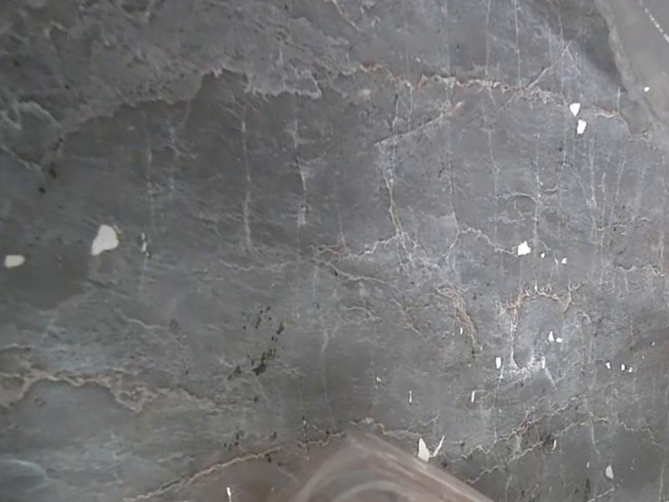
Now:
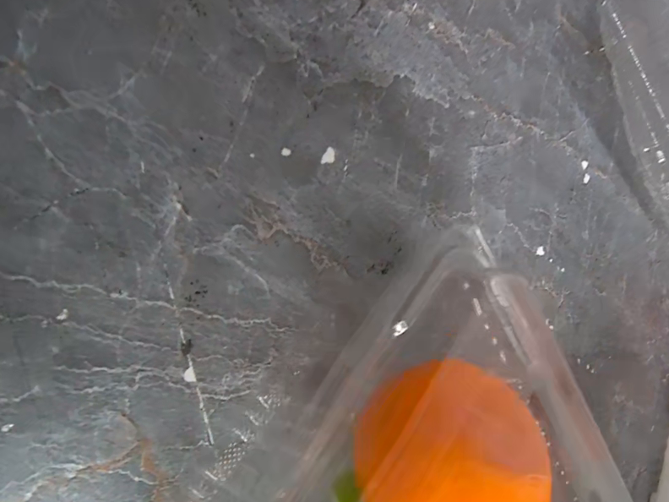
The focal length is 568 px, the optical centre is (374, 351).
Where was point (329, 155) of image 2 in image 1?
[107, 238]
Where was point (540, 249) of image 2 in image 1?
[522, 247]
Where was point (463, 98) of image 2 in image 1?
[344, 74]
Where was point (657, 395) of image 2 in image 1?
out of view
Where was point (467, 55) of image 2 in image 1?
[337, 5]
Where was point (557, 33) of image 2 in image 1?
out of view
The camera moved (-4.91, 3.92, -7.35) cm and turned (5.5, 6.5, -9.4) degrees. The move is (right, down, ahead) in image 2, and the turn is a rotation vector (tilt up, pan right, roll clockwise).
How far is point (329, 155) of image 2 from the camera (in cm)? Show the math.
In image 1: (107, 238)
Lens distortion: small, but non-square pixels can throw off triangulation
Depth by eye ≈ 18.4 cm
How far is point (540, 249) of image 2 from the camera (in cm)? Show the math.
In image 1: (522, 247)
Lens distortion: small, but non-square pixels can throw off triangulation
Depth by eye ≈ 27.9 cm
